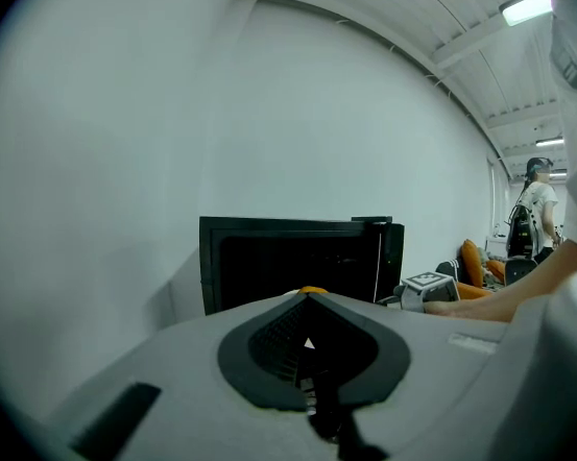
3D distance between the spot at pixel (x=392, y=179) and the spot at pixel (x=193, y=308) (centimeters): 126
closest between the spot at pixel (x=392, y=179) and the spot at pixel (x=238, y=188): spot at pixel (x=238, y=188)
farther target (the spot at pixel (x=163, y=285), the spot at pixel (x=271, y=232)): spot at pixel (x=163, y=285)
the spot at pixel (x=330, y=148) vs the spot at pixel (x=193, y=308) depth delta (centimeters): 11
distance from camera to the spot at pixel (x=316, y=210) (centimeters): 73
